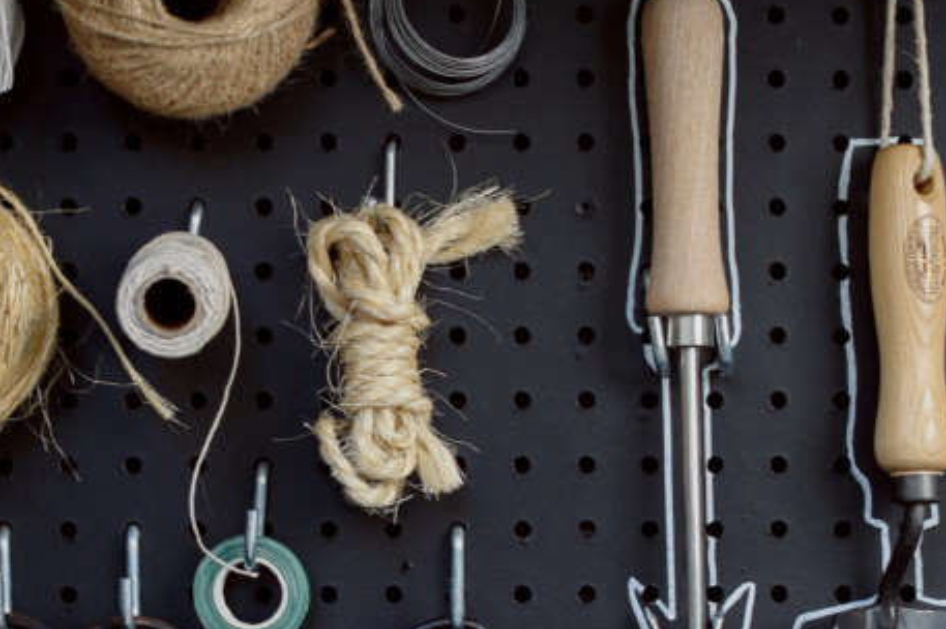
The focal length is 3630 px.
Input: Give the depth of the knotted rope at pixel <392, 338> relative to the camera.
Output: It's roughly 1.32 m from the lens.
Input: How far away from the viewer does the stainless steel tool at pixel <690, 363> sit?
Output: Looks like 1.33 m.
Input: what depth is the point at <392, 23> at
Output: The point at <392, 23> sits about 1.36 m away.
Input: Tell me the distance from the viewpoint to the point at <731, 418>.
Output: Close to 1.36 m.
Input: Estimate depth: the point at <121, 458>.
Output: The point at <121, 458> sits about 1.36 m away.
